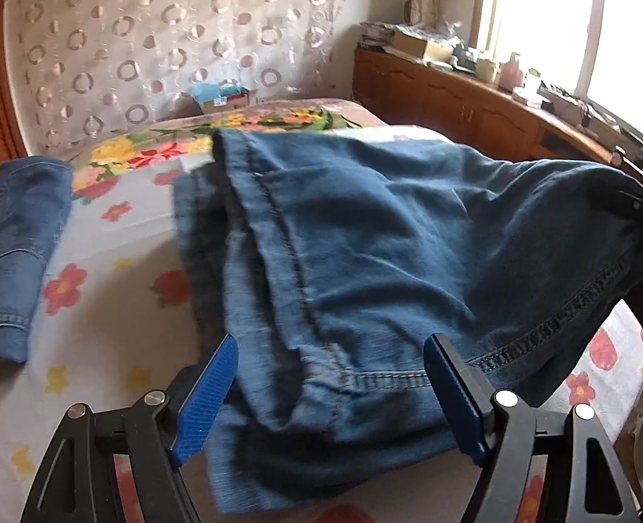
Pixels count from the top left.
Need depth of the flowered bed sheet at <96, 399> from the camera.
12.5 cm
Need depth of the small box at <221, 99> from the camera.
145.8 cm
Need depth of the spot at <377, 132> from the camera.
38.3 cm
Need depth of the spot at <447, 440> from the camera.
11.4 cm
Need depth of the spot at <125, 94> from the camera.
129.0 cm
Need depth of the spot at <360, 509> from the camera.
10.5 cm
